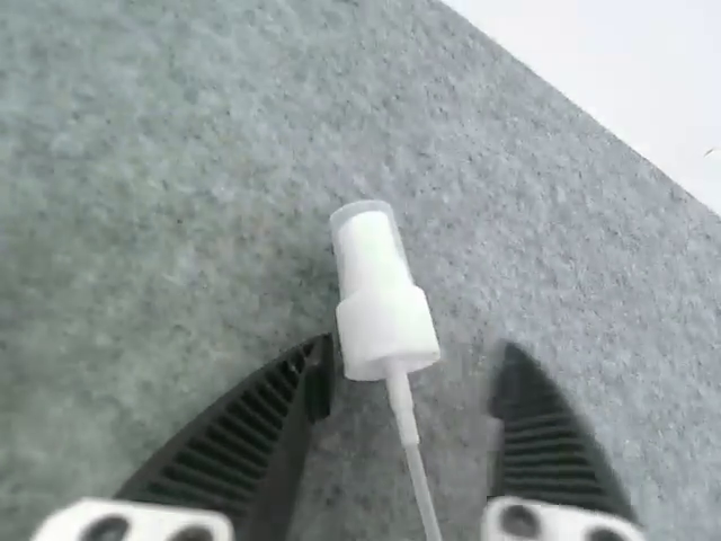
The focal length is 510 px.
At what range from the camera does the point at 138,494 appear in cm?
8.0

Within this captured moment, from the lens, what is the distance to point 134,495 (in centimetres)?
7.9

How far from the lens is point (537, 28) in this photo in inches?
9.32

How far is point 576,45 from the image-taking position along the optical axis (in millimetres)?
239

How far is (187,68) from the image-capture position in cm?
16.3

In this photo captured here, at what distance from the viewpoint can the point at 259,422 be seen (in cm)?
9.9

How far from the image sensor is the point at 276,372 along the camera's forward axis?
0.366ft

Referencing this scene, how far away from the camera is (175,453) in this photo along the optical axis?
0.088 metres
